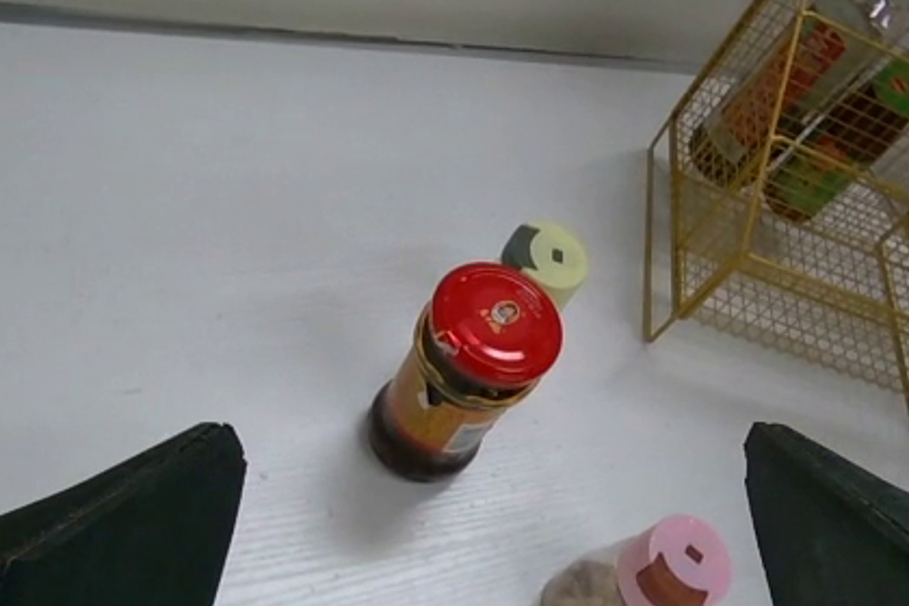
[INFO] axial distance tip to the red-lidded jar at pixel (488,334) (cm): 16.7
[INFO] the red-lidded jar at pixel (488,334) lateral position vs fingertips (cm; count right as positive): -1.1
